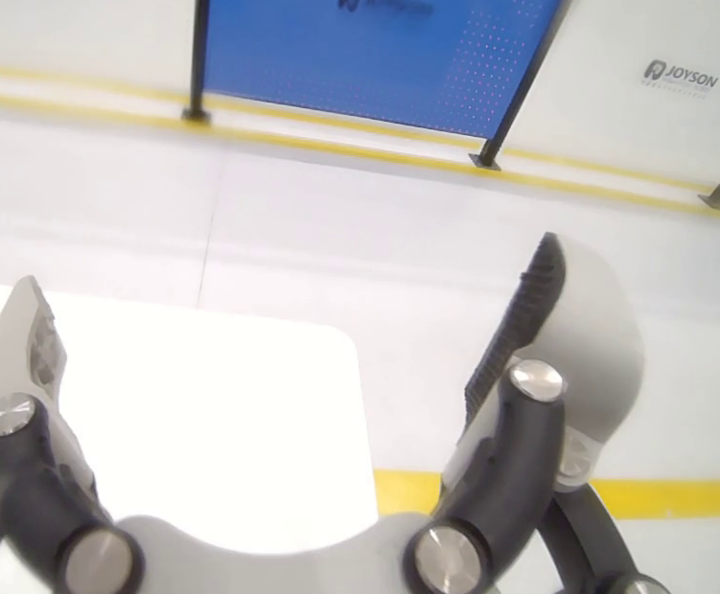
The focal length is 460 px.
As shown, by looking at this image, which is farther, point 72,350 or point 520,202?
point 520,202

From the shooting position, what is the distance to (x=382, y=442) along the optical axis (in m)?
1.161

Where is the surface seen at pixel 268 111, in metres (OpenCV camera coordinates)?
(-0.403, -0.851, 2.016)

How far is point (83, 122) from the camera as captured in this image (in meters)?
1.676

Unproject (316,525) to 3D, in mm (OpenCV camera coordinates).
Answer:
(-33, 176, 369)

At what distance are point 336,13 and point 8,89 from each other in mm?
1436

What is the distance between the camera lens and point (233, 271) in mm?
1389

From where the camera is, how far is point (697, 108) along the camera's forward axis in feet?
7.555

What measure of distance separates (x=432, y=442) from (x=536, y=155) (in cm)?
176.2

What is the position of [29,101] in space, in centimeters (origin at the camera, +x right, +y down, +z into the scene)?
(-137.2, -81.4, 167.2)

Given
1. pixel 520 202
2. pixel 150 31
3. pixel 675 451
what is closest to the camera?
pixel 675 451

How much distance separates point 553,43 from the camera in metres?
1.986

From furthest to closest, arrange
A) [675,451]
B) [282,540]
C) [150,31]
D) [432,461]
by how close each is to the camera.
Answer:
[150,31]
[675,451]
[432,461]
[282,540]

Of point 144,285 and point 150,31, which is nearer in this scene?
point 144,285

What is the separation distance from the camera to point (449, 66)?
1.991m

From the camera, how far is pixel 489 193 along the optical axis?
205.9 centimetres

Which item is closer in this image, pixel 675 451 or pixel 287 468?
pixel 287 468

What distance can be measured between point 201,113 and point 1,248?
3.462 feet

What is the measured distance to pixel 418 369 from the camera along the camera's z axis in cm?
133.3

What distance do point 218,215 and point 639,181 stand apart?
2.238 m

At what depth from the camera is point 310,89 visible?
77.63 inches

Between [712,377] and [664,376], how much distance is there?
0.664ft

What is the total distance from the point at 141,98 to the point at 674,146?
2639 mm
